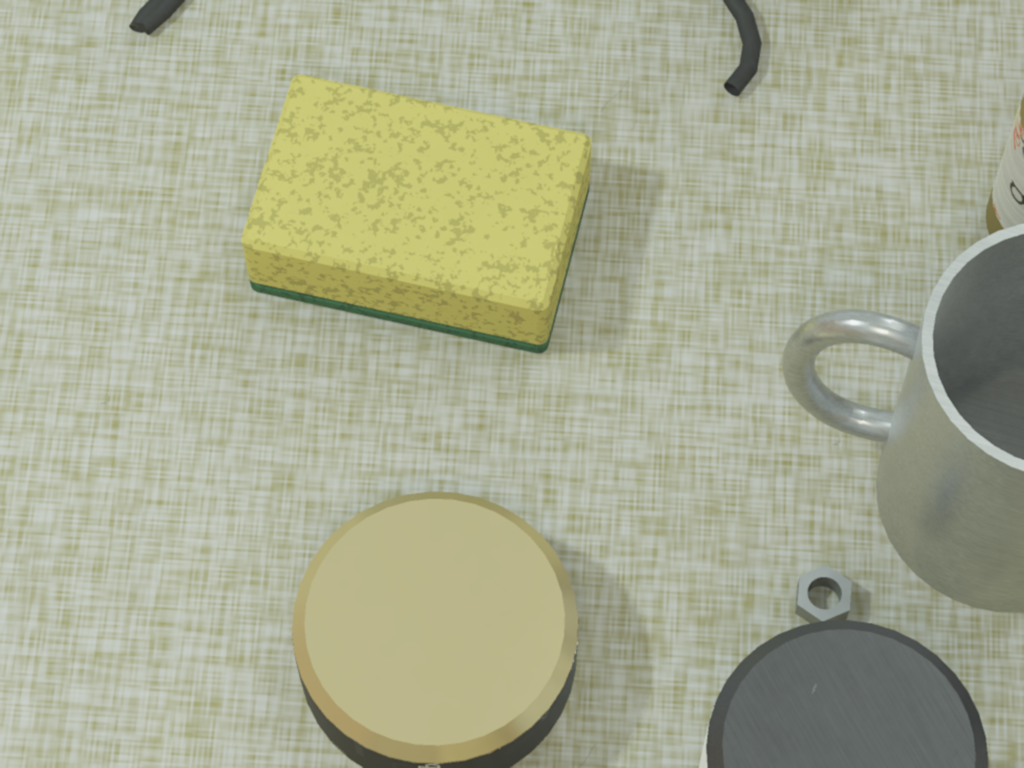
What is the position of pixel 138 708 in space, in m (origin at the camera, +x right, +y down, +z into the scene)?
(-0.114, 0.099, 0.830)

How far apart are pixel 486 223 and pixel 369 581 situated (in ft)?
0.410

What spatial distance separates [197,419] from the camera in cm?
86.9

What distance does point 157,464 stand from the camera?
0.863 metres

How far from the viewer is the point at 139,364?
877mm

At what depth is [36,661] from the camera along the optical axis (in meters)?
0.836

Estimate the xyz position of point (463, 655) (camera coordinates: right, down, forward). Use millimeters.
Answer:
(-14, 80, 800)

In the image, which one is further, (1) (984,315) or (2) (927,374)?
(1) (984,315)

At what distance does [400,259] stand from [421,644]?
127 mm

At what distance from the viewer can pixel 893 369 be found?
87.6 cm

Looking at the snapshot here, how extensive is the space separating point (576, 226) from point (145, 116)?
152mm

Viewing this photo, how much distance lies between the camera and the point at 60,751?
0.824 metres

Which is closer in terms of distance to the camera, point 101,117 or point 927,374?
point 927,374

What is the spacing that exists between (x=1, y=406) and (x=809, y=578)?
10.34 inches

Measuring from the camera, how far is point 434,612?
2.642 feet

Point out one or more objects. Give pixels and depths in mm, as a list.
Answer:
- mug (927, 446): 778 mm
- nut (828, 581): 840 mm

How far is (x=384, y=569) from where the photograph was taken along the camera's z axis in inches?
31.92

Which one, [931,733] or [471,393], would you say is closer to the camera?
[931,733]
